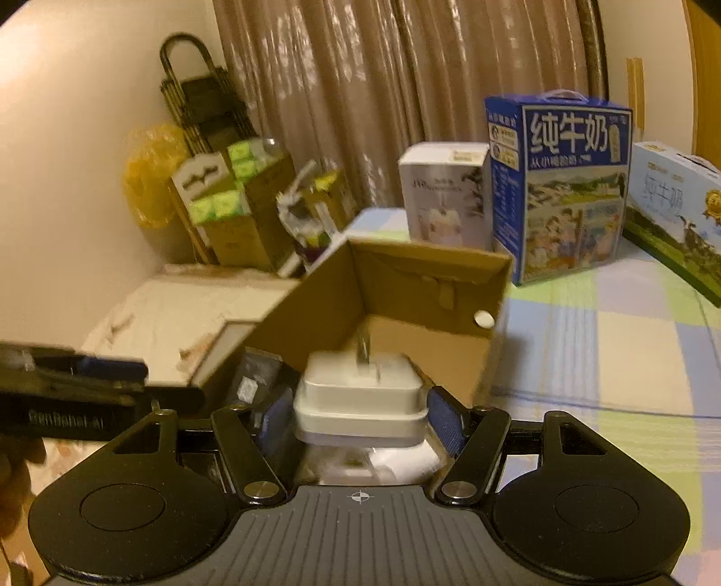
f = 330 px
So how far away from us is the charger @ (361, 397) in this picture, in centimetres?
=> 12.3cm.
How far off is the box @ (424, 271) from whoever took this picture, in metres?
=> 0.398m.
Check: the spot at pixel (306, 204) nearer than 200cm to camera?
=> Yes.
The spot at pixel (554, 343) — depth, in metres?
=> 0.390m.
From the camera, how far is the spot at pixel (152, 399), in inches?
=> 5.2in.
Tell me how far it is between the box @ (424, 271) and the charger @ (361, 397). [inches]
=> 11.7in.
